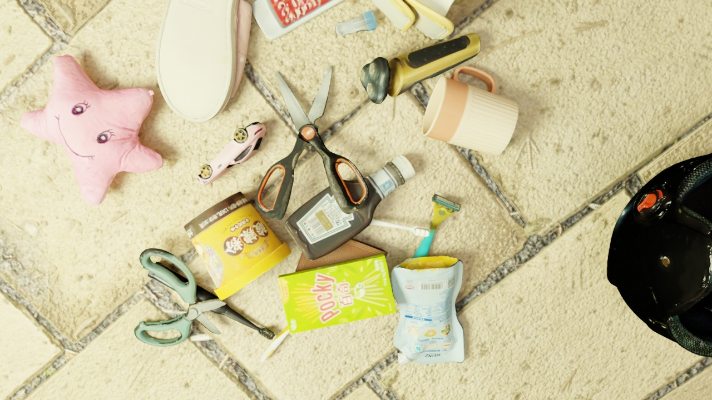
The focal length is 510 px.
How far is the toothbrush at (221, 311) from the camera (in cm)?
77.9
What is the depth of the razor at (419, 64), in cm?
68.8
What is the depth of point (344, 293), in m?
0.718
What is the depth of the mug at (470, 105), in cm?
69.6
